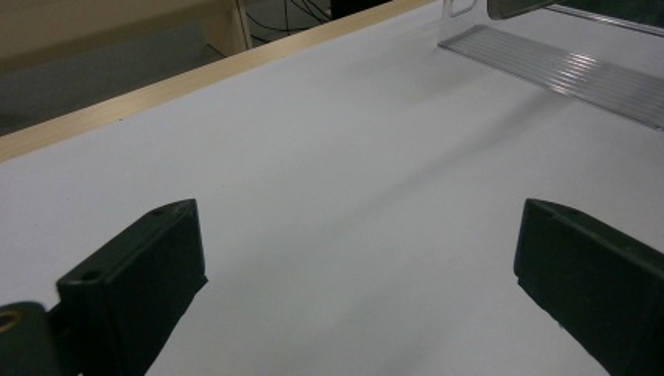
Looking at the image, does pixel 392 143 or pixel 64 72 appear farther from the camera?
pixel 64 72

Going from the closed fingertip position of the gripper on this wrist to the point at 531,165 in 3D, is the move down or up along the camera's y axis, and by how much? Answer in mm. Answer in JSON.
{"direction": "up", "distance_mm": 25}

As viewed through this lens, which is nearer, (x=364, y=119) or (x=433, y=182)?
(x=433, y=182)

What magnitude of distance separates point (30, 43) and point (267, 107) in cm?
142.0

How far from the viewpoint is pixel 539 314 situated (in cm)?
19.1

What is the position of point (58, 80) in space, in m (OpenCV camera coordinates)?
(-1.451, -0.570, 1.795)

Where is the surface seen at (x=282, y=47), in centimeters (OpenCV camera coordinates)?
(-7.0, -20.4, 49.3)

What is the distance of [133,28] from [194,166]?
148.0cm

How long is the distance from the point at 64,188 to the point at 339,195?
0.717 ft

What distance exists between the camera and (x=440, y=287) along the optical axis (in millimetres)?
205

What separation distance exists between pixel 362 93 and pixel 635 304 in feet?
1.067

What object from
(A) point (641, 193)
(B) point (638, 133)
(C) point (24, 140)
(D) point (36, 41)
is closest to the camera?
(A) point (641, 193)

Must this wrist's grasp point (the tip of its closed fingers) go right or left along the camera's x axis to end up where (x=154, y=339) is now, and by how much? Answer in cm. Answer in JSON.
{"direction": "left", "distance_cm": 4.8}

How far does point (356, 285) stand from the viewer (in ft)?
0.676

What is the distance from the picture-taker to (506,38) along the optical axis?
1.375ft

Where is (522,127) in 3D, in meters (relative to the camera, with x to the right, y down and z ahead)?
(0.179, -0.056, 0.314)

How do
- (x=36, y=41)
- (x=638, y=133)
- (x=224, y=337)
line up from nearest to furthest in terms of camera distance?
(x=224, y=337), (x=638, y=133), (x=36, y=41)

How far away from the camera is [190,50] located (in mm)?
2041

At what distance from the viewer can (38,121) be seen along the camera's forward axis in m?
1.515

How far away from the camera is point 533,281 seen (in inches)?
3.52

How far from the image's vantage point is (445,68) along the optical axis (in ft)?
1.306

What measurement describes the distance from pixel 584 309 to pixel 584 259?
0.011 metres

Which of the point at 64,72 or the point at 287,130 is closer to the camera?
the point at 287,130

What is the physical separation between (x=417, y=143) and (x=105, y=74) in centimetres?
210.2

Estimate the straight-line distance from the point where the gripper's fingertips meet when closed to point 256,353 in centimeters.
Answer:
11.6

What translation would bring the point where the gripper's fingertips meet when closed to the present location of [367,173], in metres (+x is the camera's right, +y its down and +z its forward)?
(0.019, -0.018, 0.164)

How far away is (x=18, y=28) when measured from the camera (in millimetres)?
1185
